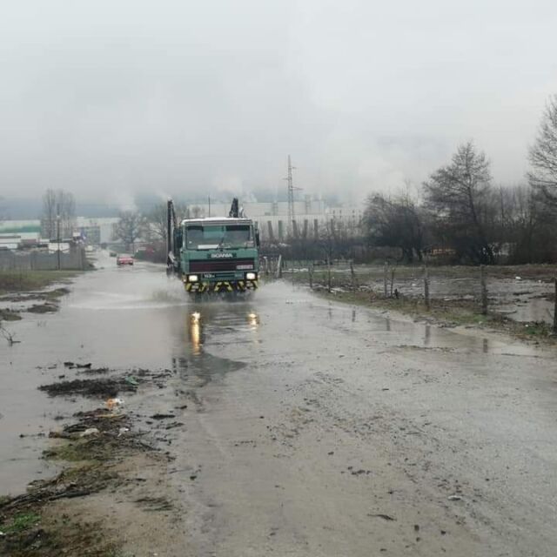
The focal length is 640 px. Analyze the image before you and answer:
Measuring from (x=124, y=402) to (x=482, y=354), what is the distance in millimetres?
6154

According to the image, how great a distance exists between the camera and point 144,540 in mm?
4184

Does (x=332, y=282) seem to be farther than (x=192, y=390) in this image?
Yes

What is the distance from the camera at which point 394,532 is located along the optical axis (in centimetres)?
422

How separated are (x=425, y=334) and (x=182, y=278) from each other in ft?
47.2

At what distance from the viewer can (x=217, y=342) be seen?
538 inches

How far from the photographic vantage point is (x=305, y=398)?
820 centimetres

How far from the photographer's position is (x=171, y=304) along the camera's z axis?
77.2 feet

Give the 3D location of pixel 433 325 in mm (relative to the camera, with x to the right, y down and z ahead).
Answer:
(3763, 1128, 15383)

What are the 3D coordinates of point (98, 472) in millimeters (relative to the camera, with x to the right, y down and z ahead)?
(-1584, 1707, 5598)

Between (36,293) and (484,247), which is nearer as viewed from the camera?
(36,293)

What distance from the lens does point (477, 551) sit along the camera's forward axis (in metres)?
3.93

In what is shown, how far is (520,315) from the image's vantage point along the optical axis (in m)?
17.5

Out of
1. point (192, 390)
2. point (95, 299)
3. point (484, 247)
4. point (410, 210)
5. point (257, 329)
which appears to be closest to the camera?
point (192, 390)

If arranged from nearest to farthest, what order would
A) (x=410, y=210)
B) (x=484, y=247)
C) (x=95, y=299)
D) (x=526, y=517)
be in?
(x=526, y=517)
(x=95, y=299)
(x=484, y=247)
(x=410, y=210)

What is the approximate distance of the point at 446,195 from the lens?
60.6 m

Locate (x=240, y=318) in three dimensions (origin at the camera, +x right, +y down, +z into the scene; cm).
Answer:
(-107, 115, 1800)

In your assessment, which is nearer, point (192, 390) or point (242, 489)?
point (242, 489)

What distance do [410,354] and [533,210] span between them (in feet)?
149

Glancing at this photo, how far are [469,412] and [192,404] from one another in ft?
11.2

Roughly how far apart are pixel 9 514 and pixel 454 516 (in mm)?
3240

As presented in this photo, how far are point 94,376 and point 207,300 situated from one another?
558 inches

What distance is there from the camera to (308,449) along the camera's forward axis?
19.9 ft
